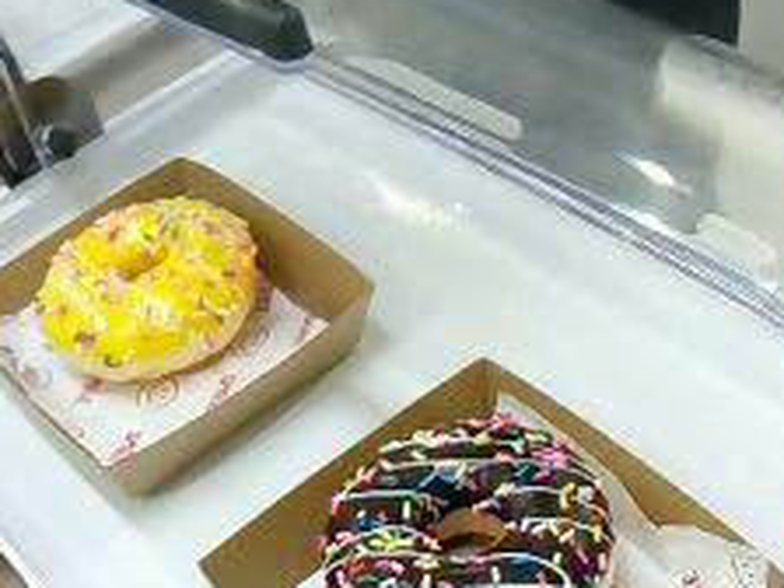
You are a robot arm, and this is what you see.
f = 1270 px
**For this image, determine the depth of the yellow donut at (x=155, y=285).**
Close to 49.9 cm.

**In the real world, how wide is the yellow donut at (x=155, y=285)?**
Best guess: 9.0 cm.

